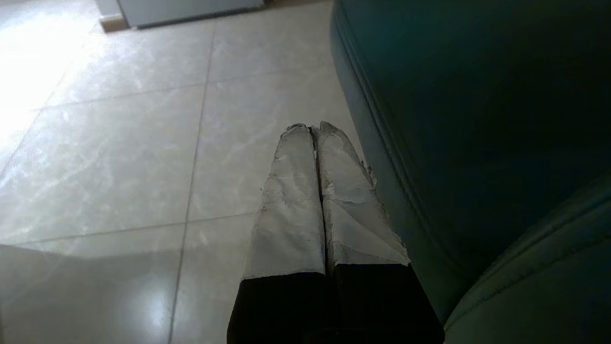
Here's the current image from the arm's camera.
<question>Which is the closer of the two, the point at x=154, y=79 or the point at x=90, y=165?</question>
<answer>the point at x=90, y=165</answer>
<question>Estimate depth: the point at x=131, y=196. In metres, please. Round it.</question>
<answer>~1.0 m</answer>
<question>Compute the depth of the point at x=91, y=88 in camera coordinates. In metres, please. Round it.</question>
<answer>~1.3 m</answer>
